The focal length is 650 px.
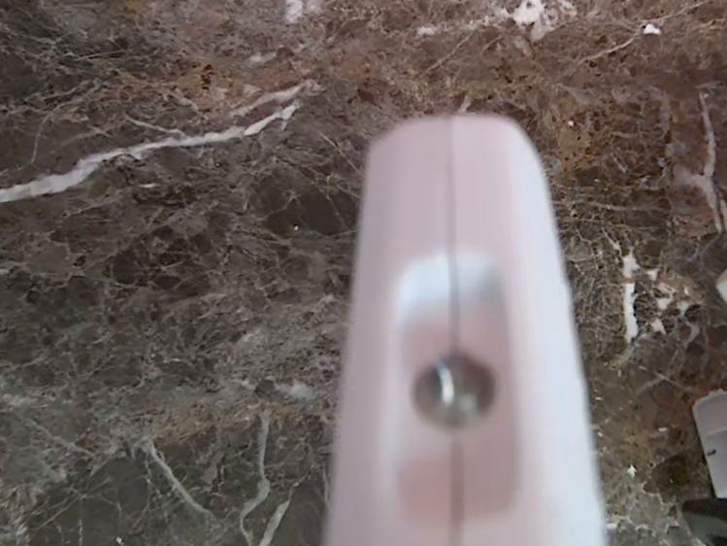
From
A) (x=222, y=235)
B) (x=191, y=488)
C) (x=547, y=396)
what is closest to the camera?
(x=547, y=396)

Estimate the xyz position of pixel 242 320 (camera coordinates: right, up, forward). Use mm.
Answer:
(-47, -18, 291)

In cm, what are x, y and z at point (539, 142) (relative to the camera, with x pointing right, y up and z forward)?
(8.5, 5.9, 30.3)

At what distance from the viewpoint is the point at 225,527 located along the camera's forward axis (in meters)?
0.275

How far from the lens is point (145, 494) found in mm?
278

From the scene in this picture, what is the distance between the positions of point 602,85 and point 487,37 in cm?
6.2

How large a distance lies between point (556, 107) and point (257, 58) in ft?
0.468

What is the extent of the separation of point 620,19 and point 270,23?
175 mm

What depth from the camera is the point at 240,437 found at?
0.281 meters

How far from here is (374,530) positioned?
0.067 meters

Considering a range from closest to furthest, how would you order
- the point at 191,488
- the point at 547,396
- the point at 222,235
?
the point at 547,396 → the point at 191,488 → the point at 222,235

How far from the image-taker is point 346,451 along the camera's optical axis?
7.3 cm

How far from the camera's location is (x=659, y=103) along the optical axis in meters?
0.306

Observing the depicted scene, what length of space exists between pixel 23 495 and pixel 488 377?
259mm

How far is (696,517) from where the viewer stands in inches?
9.58

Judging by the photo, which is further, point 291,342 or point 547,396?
point 291,342

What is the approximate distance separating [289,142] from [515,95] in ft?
0.357

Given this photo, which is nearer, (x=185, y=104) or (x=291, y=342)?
(x=291, y=342)

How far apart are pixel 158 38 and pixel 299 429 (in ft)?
0.578

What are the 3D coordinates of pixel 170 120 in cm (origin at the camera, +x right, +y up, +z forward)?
(-8.1, 6.3, 30.9)

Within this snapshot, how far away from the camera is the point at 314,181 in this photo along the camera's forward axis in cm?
30.2

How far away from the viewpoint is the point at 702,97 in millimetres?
307
